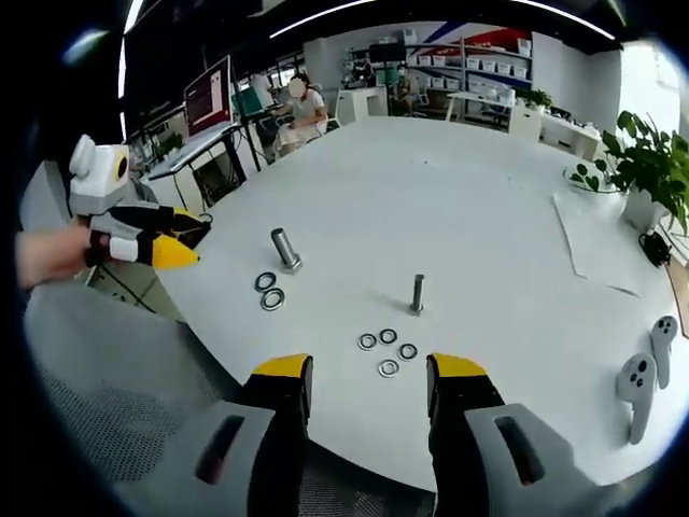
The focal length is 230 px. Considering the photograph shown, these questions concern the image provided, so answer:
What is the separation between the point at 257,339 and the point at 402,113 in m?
4.689

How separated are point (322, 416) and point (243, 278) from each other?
0.782ft

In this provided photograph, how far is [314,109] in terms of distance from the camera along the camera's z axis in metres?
1.924

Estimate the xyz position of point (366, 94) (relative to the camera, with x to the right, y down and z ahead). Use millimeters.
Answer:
(95, -2817, 3215)

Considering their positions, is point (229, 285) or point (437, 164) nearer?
point (229, 285)

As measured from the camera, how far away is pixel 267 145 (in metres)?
2.856

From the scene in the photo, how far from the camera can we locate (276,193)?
20.20 inches

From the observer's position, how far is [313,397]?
0.192m

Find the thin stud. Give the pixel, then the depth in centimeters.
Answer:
(418, 293), 22.3 centimeters

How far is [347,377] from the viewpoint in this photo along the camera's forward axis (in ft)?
0.675

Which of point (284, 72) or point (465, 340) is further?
point (284, 72)

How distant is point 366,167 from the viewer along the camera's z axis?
546 millimetres

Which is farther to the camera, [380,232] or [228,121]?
[228,121]

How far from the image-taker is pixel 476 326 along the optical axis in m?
0.223

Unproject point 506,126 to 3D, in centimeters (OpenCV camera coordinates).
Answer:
(268.5, -240.7, 305.1)

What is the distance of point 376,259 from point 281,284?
0.138 metres

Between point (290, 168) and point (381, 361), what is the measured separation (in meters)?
0.599

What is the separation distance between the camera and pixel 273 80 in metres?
3.526
